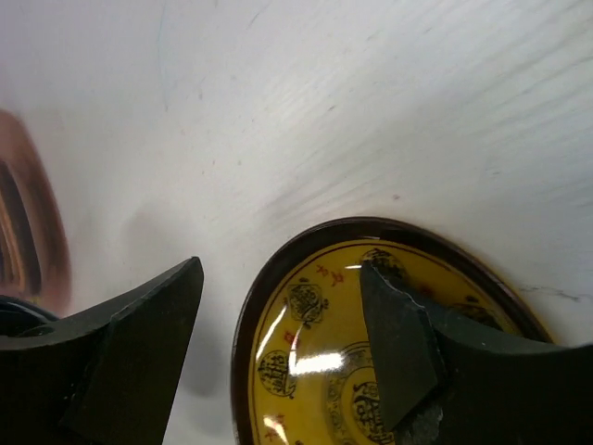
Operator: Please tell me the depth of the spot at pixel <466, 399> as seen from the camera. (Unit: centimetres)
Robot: It's 6.2 cm away.
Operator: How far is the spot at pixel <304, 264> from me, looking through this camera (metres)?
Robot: It's roughly 0.159 m from the lens.
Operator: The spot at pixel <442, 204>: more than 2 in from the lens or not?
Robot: Yes
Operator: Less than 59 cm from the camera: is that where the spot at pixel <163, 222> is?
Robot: Yes
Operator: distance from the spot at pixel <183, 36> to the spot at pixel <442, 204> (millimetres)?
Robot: About 166 mm apart.
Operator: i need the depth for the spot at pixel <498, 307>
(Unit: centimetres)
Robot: Close to 11.2 cm.
